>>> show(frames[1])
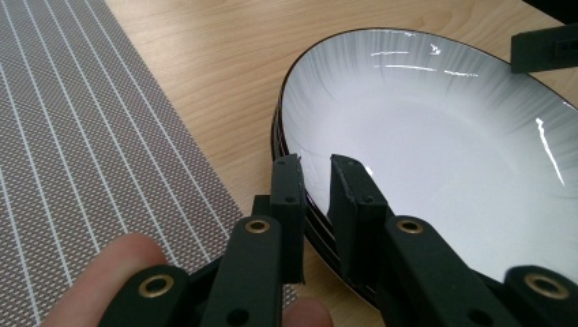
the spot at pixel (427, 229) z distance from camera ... 2.7 in.
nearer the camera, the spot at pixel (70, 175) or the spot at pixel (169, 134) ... The spot at pixel (70, 175).
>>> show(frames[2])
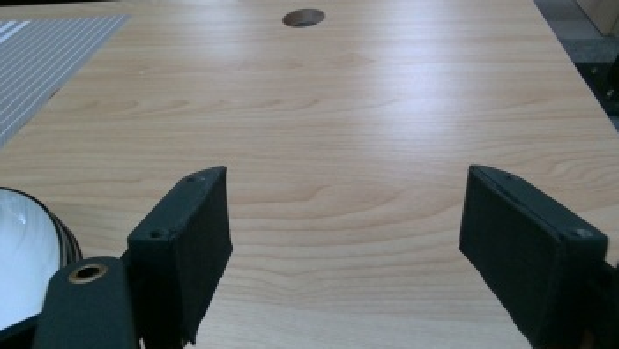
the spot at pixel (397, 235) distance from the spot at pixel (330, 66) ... 7.7 in.
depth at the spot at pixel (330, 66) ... 14.1 in.
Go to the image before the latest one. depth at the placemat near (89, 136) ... 6.4 in.
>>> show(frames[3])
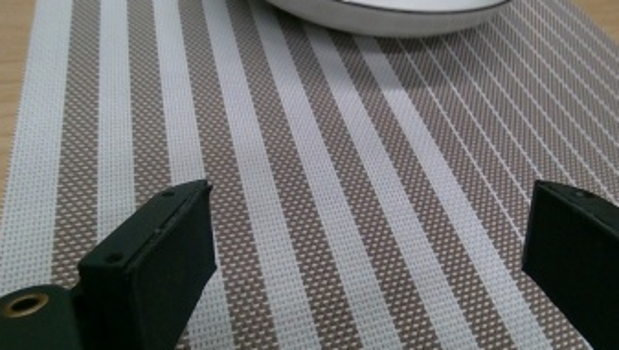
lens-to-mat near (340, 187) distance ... 5.6 in.
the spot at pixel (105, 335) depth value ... 2.6 in.
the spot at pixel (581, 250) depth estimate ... 2.9 in.
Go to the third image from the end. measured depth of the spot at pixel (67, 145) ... 6.2 in.
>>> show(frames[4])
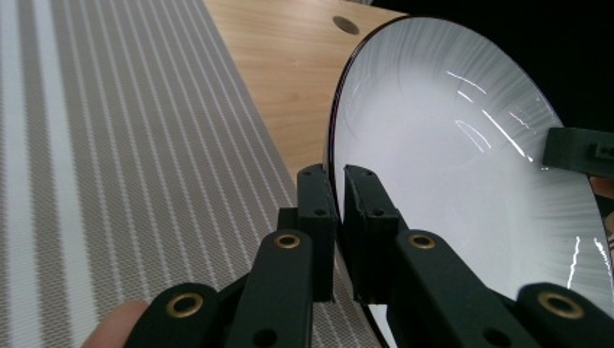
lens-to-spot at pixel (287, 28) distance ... 16.8 in.
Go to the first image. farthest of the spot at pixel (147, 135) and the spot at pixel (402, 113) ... The spot at pixel (402, 113).
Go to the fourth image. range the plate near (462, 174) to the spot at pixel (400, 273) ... 5.0 in.
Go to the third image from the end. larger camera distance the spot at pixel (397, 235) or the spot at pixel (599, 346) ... The spot at pixel (397, 235).
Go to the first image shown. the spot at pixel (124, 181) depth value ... 5.9 in.
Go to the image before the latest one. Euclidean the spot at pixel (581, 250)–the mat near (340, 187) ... 3.2 in.
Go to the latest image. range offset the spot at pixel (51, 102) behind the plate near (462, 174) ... 1.9 in.
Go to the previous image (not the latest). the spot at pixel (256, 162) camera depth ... 5.7 in.
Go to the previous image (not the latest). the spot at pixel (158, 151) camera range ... 5.6 in.
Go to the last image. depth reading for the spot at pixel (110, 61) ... 10.5 in.
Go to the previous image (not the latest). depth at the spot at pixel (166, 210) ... 3.2 in.
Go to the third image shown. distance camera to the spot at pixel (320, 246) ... 5.0 in.
